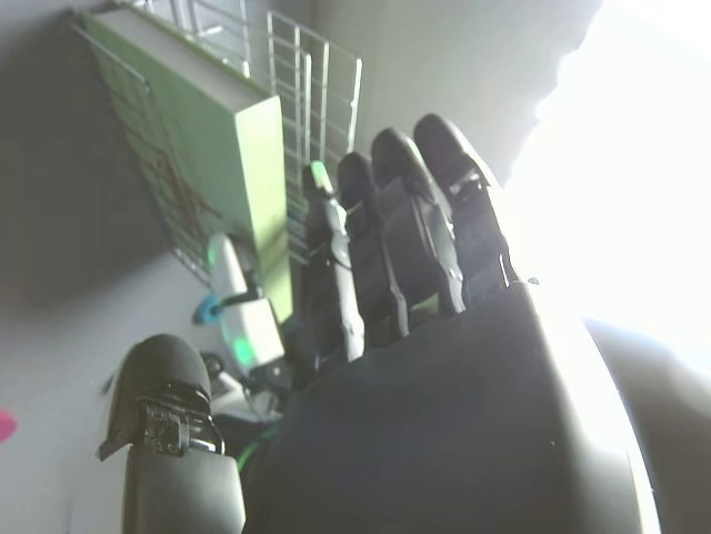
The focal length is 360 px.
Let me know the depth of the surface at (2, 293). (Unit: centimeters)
Approx. 27.0 cm.

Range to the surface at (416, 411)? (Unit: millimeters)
Approx. 70 mm.

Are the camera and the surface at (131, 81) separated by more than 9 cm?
Yes.

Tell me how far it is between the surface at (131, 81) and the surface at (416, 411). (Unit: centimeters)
Approx. 25.4 cm.

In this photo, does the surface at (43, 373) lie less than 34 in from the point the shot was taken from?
Yes.

